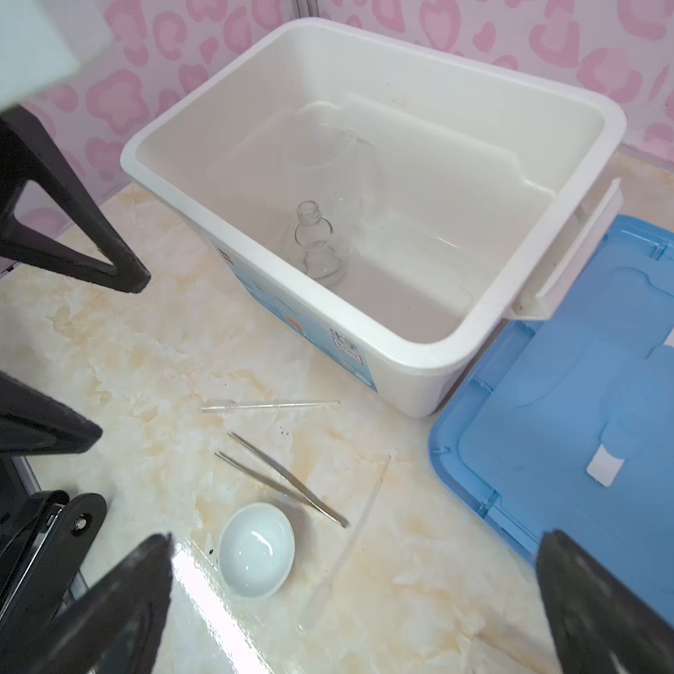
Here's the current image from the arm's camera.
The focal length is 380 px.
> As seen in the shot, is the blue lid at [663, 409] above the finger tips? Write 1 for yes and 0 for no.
1
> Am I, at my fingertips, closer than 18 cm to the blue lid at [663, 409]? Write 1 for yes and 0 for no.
0
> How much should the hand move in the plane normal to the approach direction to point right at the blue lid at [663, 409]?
right 26.4 cm, then down 10.5 cm
